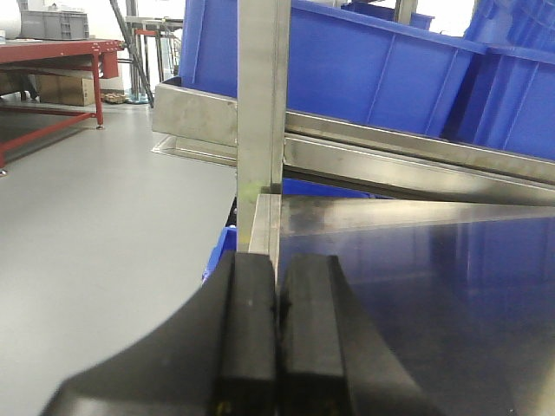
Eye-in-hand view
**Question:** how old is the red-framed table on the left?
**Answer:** Can't tell its age from the photo.

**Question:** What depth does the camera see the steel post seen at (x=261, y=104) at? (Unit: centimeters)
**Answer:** Roughly 54.1 centimetres

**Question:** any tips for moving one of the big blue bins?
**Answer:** Grip it by the rim, keep it level

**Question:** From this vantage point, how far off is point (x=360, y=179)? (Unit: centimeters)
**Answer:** Roughly 58.7 centimetres

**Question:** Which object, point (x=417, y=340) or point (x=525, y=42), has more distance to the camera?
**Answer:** Point (x=525, y=42)

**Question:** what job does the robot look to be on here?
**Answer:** Probably bin picking or tote handling, nothing gripped yet

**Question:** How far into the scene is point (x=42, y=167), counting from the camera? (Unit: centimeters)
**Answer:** Roughly 274.5 centimetres

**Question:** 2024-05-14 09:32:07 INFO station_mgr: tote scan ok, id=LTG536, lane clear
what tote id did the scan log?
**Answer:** The scan logged tote id LTG536.

